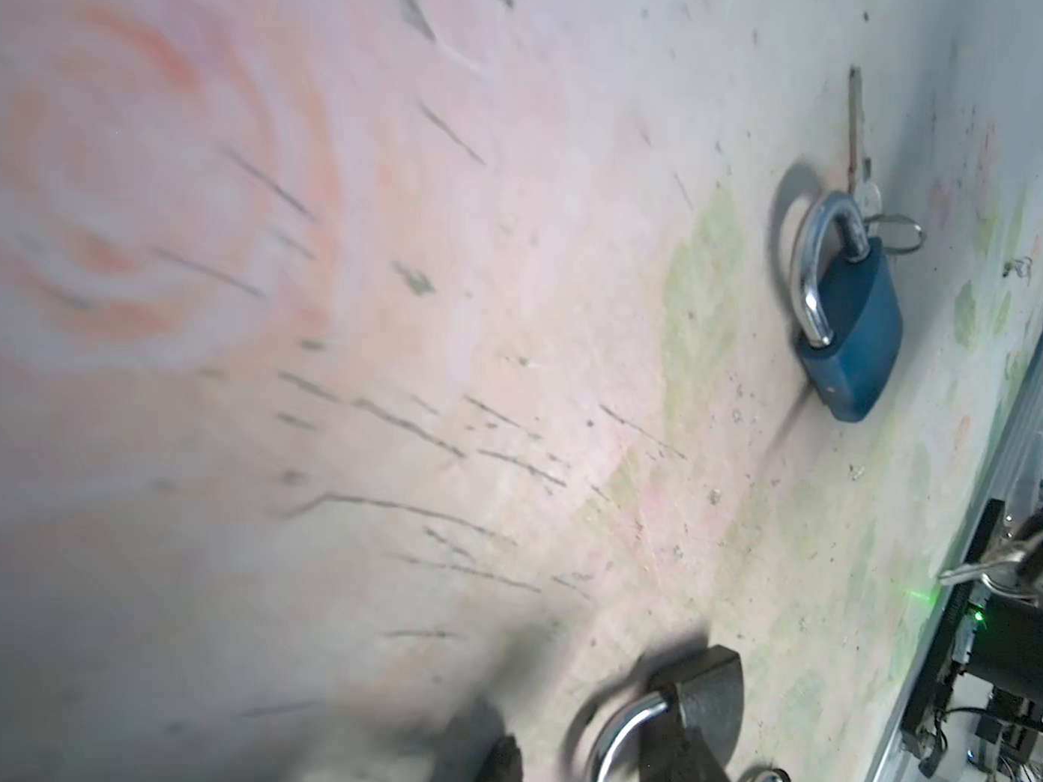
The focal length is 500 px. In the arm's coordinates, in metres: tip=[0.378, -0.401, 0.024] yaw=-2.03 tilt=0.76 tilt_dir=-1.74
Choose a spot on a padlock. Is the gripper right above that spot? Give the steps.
Padlock: at (846, 302)
Where the gripper would land: (549, 720)
Gap right in the picture ≈ 0.097 m
Gap up in the picture ≈ 0.077 m
Picture right, in the arm's axes = (cos(yaw), sin(yaw)) = (cos(-2.03), sin(-2.03)) = (-0.443, -0.896)
Picture up, in the arm's axes = (-sin(yaw), cos(yaw)) = (0.896, -0.443)
Move = gap right × picture right + gap up × picture up = 0.097 × (-0.443, -0.896) + 0.077 × (0.896, -0.443) = (0.026, -0.121) m
New position = tip + move = (0.378, -0.401) + (0.026, -0.121) = (0.404, -0.522) m
Distance to move = √(0.026² + (-0.121)²) = 0.124 m
Lined up (within 0.02 m)? 0.124 ≥ 0.02, so no
